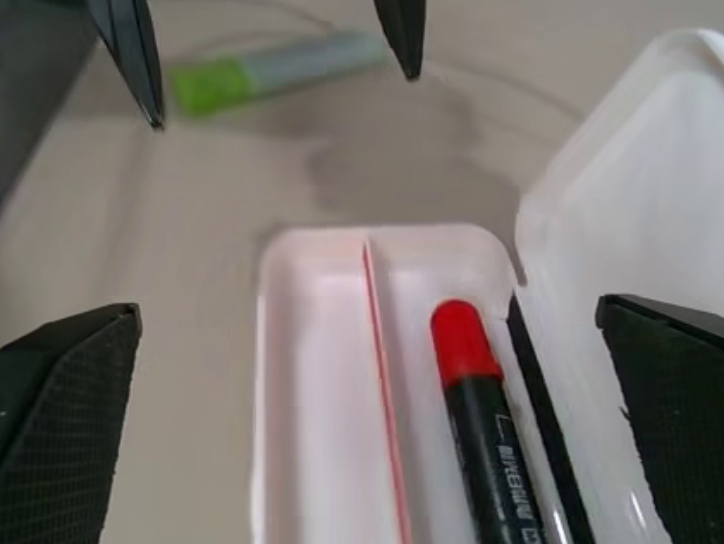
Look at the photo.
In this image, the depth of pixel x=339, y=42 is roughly 33.1 cm.
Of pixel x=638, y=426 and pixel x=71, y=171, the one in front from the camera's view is pixel x=638, y=426.
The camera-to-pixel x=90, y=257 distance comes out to 24.5 cm.
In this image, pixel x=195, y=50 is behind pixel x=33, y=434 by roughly 26.7 cm.
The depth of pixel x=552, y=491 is 19.6 cm.
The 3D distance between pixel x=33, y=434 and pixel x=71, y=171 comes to 23.7 cm.
